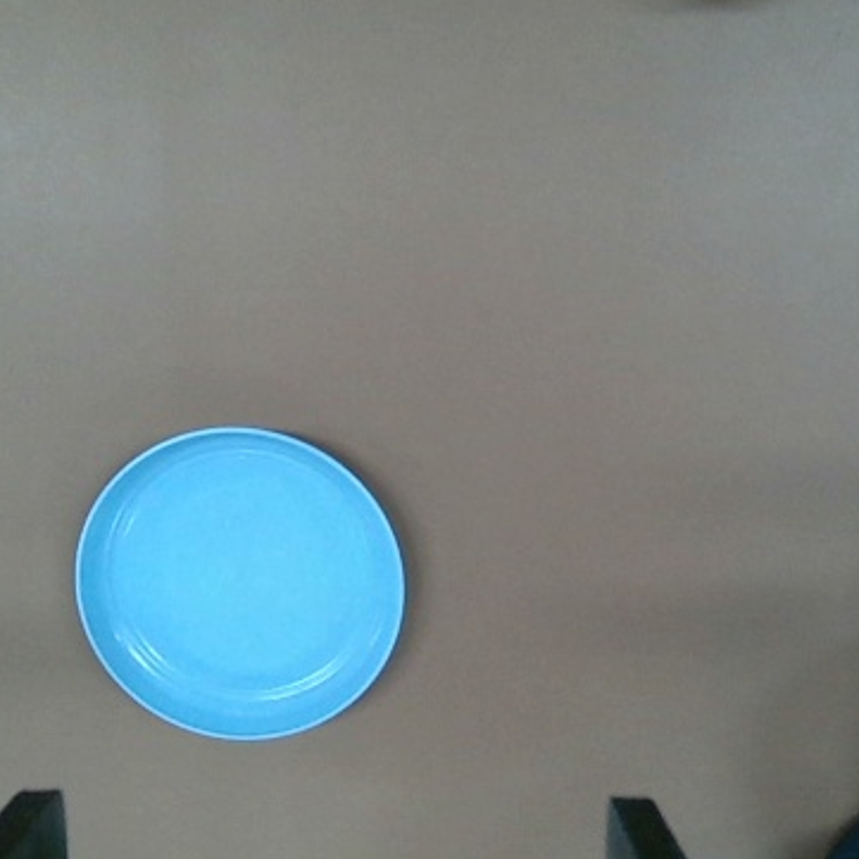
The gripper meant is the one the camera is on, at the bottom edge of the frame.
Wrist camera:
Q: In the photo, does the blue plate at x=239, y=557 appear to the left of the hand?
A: Yes
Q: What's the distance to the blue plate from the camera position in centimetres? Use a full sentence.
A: The scene depth at the blue plate is 57.0 cm.
